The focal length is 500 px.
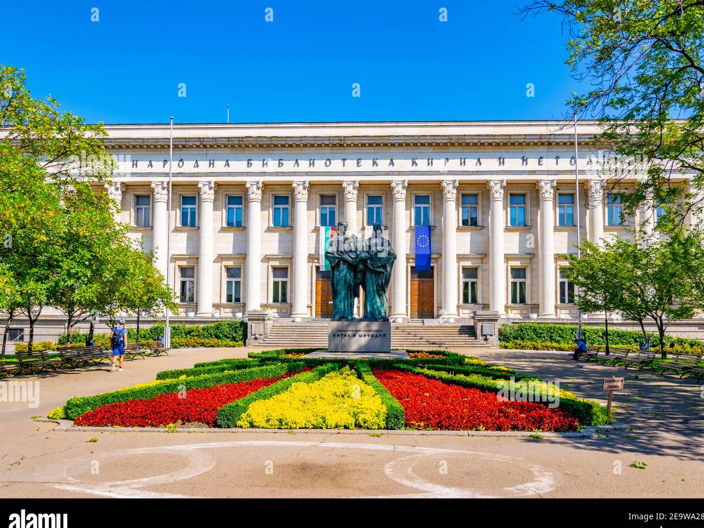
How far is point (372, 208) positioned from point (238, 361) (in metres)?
25.4

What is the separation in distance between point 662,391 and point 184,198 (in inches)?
1441

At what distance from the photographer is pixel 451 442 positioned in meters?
8.82

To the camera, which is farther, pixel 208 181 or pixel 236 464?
pixel 208 181

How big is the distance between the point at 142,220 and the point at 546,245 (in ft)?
107

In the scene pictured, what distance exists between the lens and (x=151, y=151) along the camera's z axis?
40462 millimetres

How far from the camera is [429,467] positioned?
7.25m

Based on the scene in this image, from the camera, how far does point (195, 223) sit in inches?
1638

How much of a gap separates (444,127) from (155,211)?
2409cm

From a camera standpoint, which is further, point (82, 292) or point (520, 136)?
point (520, 136)

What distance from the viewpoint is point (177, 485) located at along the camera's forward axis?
640 cm

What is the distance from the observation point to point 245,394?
12083mm

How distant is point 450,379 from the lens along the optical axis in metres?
14.4

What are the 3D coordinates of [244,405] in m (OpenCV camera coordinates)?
(-2.22, 2.90, 10.36)

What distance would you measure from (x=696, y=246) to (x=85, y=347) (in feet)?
97.3

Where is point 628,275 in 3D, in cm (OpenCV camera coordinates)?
(1398, 60, 2533)

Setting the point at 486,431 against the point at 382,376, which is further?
the point at 382,376

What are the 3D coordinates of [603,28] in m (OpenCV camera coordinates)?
(6.83, -6.40, 13.70)

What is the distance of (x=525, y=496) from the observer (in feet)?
19.6

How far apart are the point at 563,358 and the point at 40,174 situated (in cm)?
2556

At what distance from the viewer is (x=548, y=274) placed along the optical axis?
38.5m
